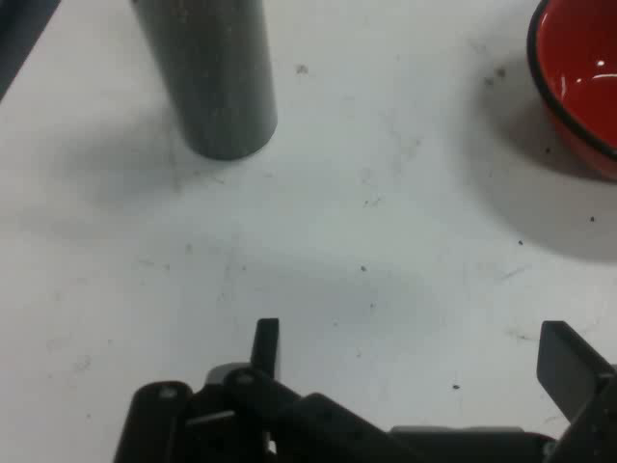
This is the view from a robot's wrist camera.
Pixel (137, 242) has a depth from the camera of 34.5 cm.
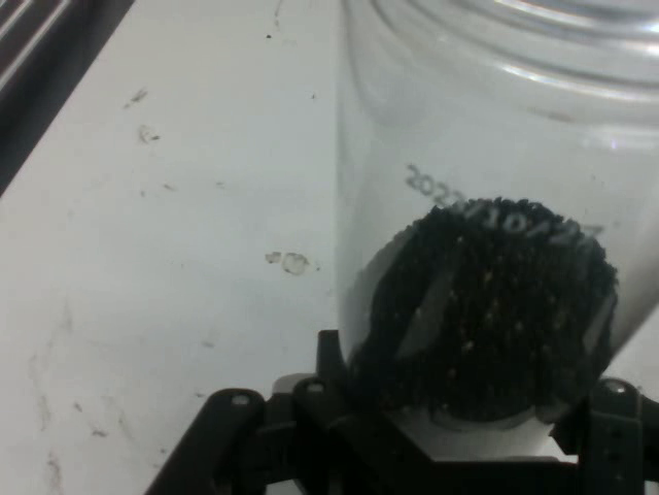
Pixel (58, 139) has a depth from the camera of 35.4 cm.
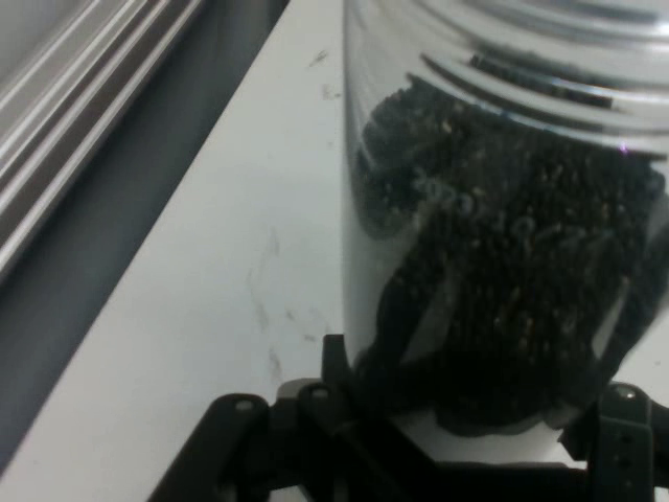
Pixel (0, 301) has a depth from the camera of 43.2 cm.
